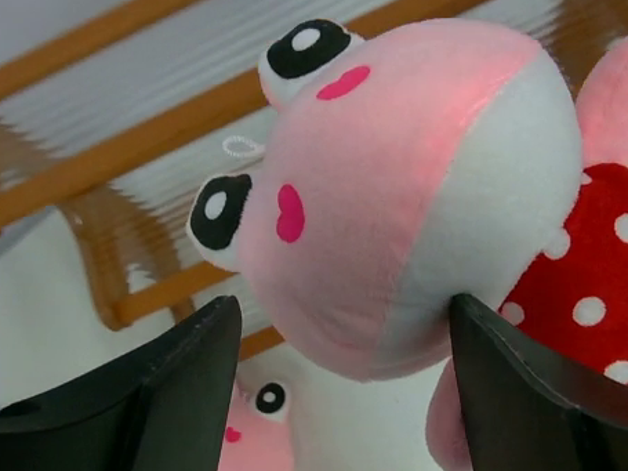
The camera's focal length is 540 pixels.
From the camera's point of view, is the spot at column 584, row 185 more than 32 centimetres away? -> no
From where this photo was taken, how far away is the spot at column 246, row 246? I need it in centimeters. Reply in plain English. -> Depth: 15.8 centimetres.
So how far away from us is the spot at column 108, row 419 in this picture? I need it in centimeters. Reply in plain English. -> Roughly 7.2 centimetres.
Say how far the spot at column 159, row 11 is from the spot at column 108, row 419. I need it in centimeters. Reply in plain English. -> About 31.4 centimetres, straight-line.
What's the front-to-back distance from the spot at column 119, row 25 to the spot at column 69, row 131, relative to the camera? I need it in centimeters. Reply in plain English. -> Close to 6.0 centimetres.
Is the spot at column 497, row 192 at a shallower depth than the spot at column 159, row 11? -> yes
